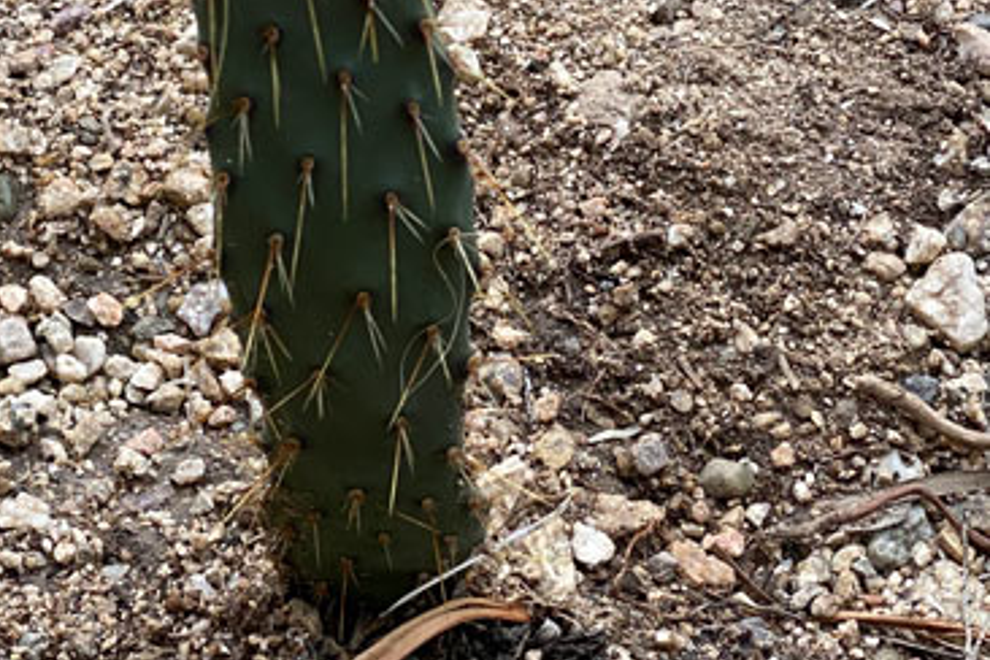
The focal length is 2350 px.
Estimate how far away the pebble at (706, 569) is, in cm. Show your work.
Opposite edges: (668, 548), (731, 588)
Real size ≈ 7.6 cm
Size in the image = √((731 − 668)² + (588 − 548)²) = 75 px
Depth = focal length × real size / size in the image = 2350 × 7.6 / 75 = 238.1 cm
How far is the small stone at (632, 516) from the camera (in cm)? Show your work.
Opposite edges: (592, 508), (662, 521)
Real size ≈ 7.3 cm
Size in the image = √((662 − 592)² + (521 − 508)²) = 71 px
Depth = focal length × real size / size in the image = 2350 × 7.3 / 71 = 241.6 cm
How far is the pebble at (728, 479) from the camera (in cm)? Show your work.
Opposite edges: (698, 479), (756, 479)
Real size ≈ 6.1 cm
Size in the image = 756 − 698 = 58 px
Depth = focal length × real size / size in the image = 2350 × 6.1 / 58 = 247.2 cm
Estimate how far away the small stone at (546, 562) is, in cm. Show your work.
Opposite edges: (550, 519), (568, 603)
Real size ≈ 8.7 cm
Size in the image = √((568 − 550)² + (603 − 519)²) = 86 px
Depth = focal length × real size / size in the image = 2350 × 8.7 / 86 = 237.7 cm
